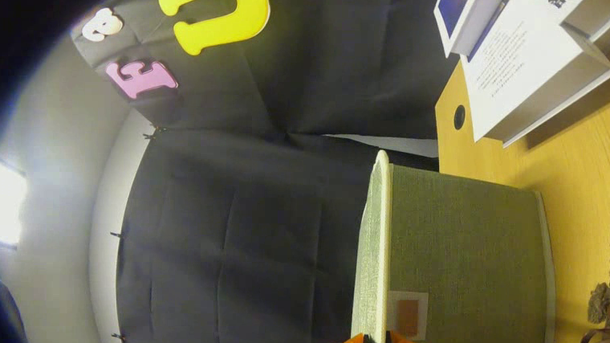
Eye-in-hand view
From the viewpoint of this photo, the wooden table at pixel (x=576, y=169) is 137 mm away.
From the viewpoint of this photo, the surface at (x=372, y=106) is 801 mm away.
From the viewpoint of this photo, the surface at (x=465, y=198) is 187 mm away.
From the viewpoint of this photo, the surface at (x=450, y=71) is 546 mm away.
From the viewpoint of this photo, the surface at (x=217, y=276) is 932 mm away.
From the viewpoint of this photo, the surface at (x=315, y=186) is 984 mm away.
